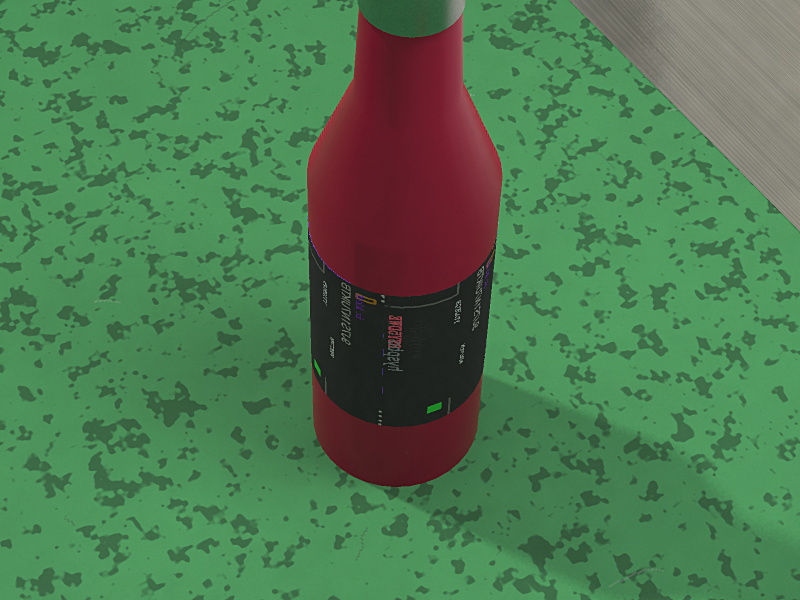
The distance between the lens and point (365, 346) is 63.5 centimeters.
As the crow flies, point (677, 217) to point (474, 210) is 20.3 centimeters.
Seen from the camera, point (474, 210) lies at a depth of 59.3 centimeters.
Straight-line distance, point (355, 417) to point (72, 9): 26.0 centimeters.
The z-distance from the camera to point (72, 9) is 83.4 centimeters.
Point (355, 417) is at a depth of 67.2 centimeters.
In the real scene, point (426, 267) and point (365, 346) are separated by 4.8 centimeters, point to point.
